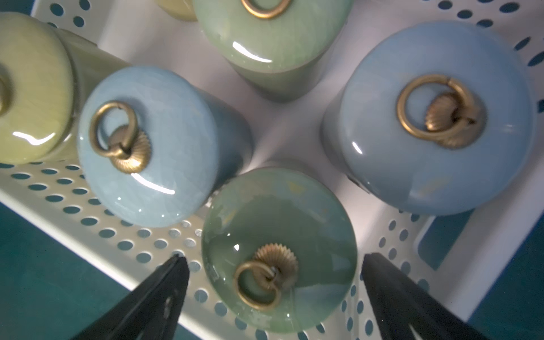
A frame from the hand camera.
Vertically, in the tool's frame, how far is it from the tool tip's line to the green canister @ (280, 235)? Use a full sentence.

Aligning the fingers with the green canister @ (280, 235), as seen in the wrist camera, takes a vertical move of 2.1 cm up.

